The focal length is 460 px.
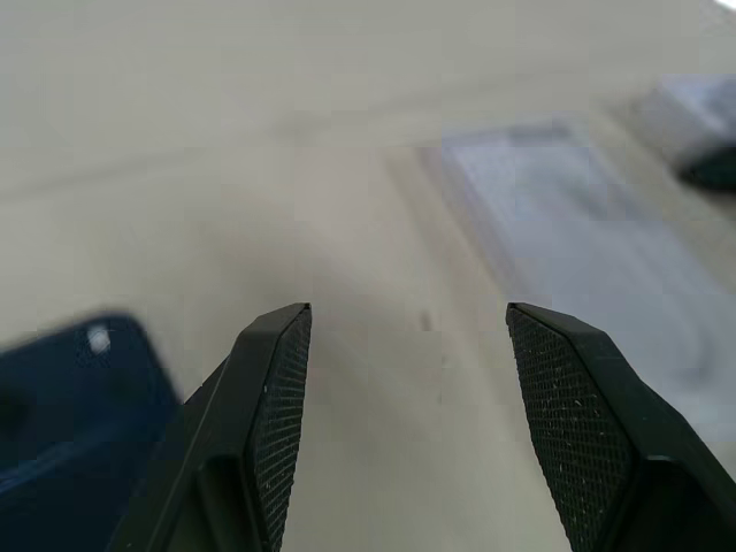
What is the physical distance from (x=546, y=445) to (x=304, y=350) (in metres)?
0.049

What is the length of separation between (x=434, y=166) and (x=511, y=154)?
5.9 centimetres

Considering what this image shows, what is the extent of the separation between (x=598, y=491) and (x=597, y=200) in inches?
10.17

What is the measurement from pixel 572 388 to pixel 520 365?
2.5 cm

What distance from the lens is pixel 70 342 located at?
6.35 inches

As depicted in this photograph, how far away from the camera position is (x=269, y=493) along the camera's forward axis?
0.213 feet

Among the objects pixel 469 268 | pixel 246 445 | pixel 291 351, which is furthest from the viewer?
pixel 469 268

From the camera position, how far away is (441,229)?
24.7cm

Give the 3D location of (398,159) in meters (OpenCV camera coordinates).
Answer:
(0.019, -0.073, 0.278)

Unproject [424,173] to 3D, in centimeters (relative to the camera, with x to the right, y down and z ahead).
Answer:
(3.4, -6.3, 27.4)

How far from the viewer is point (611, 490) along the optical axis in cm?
6.1

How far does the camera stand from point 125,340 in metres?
0.167

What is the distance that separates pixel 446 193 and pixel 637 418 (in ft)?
0.710

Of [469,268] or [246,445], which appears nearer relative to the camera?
[246,445]

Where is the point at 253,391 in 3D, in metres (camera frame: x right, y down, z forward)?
(-0.017, 0.016, 0.065)

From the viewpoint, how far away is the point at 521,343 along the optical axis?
9.6 cm

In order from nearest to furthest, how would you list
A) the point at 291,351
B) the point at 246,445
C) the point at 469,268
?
the point at 246,445, the point at 291,351, the point at 469,268

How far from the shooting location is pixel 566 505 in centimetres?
7.3

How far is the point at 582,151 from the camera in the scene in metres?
0.315

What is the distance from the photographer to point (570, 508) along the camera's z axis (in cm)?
7.1

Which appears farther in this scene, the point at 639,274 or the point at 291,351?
the point at 639,274

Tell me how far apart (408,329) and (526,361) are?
4.00 inches
